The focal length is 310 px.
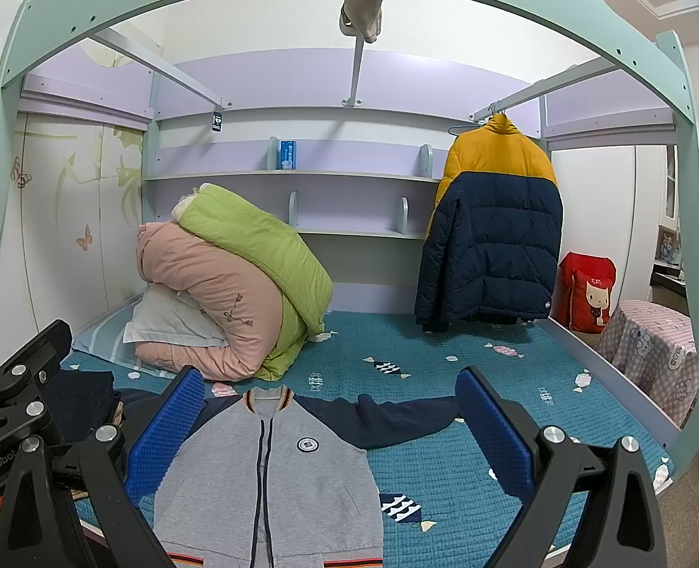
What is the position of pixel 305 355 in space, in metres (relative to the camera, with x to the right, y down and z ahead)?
(-0.152, 0.250, 1.072)

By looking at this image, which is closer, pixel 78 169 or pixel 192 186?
pixel 78 169

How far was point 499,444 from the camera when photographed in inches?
3.12

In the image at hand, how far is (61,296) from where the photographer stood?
2.429ft

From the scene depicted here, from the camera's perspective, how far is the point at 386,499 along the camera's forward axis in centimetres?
52.2

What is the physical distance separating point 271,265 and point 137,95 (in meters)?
1.04

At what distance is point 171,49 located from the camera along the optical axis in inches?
40.98

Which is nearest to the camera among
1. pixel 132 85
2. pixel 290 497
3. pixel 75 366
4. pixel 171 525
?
pixel 171 525

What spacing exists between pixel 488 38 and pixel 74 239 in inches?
78.18

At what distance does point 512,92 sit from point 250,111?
122.1cm

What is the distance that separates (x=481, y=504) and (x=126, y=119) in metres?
1.74

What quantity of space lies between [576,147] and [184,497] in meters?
1.69

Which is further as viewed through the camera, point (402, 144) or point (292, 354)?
point (402, 144)

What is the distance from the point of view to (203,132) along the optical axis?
1.22 meters

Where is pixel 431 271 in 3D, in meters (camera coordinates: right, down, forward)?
(0.287, -0.043, 1.079)

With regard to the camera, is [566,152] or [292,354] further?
[566,152]

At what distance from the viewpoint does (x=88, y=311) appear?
0.89 metres

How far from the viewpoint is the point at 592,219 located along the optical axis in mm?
1299

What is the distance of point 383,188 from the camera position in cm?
126.9

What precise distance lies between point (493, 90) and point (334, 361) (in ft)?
4.44

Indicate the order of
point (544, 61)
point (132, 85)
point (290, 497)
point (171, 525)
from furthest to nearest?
point (544, 61)
point (132, 85)
point (290, 497)
point (171, 525)

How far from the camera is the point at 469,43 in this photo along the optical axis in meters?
1.07

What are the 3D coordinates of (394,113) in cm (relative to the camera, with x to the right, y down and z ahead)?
(20.5, -73.5, 120.7)
